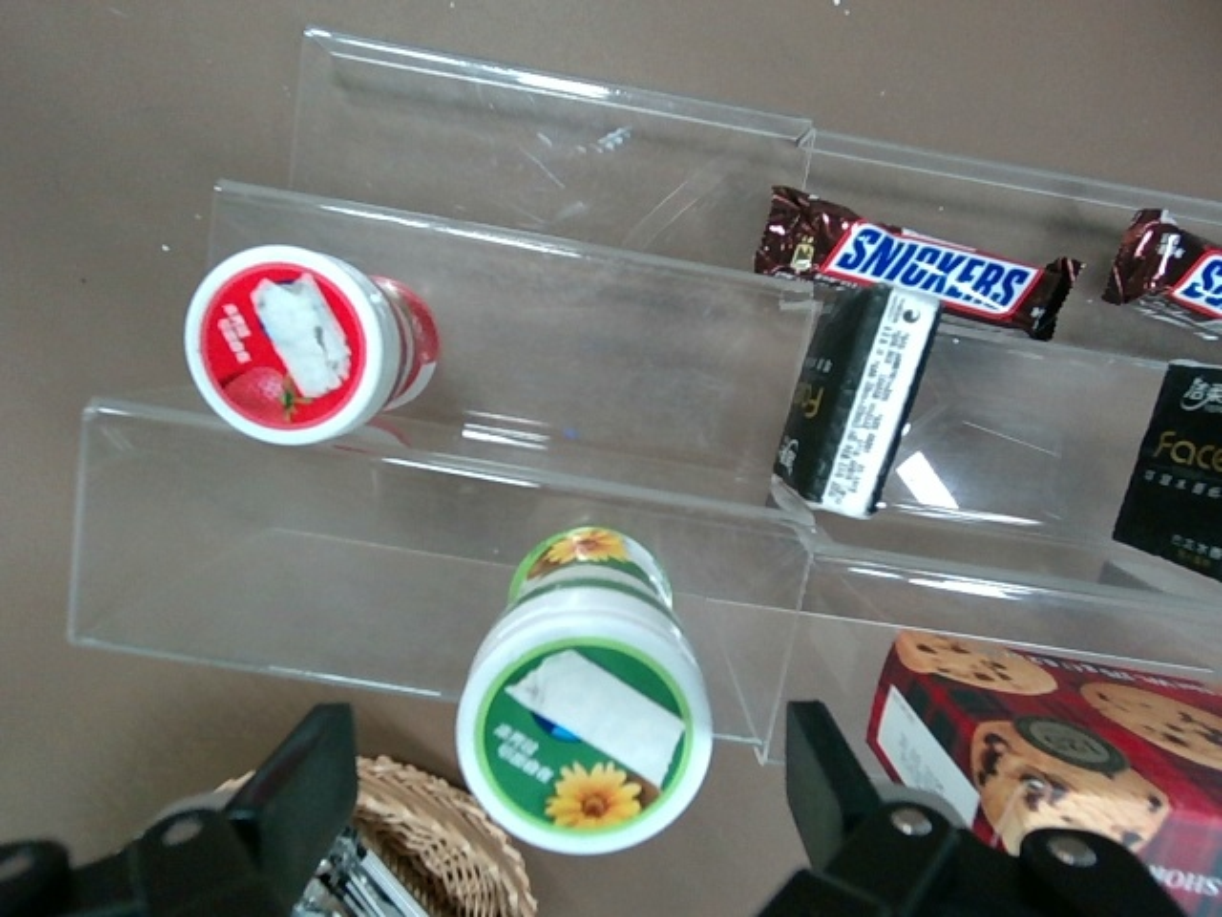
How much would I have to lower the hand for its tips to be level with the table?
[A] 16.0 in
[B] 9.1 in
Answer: [B]
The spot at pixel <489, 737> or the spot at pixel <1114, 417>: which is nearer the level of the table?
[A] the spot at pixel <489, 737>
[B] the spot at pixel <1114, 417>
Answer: [B]
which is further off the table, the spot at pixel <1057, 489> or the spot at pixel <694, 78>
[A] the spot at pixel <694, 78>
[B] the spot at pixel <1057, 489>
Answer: [B]
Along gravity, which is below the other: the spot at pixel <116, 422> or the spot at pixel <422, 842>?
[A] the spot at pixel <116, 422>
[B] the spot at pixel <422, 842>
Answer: [B]
